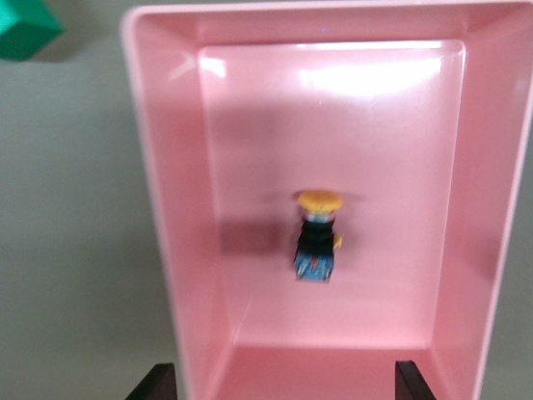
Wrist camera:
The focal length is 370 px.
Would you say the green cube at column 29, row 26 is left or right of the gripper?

To grasp the green cube at column 29, row 26, the jaws have to slide left.

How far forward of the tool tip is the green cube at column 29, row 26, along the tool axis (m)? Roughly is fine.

The green cube at column 29, row 26 lies ahead of the gripper tips, along the gripper axis, by 0.14 m.

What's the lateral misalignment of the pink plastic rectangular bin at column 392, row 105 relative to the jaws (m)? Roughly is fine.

The horizontal offset in the image from the tool tip to the pink plastic rectangular bin at column 392, row 105 is 0.08 m right.

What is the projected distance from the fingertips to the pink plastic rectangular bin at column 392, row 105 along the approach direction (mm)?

The approach-axis offset between the TCP and the pink plastic rectangular bin at column 392, row 105 is 167 mm.

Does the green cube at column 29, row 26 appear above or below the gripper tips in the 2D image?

In the 2D image, the green cube at column 29, row 26 is above the gripper tips.

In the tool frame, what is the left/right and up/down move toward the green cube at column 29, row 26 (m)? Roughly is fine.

The in-plane displacement from the gripper axis to the green cube at column 29, row 26 amounts to 0.20 m left and 0.20 m up.

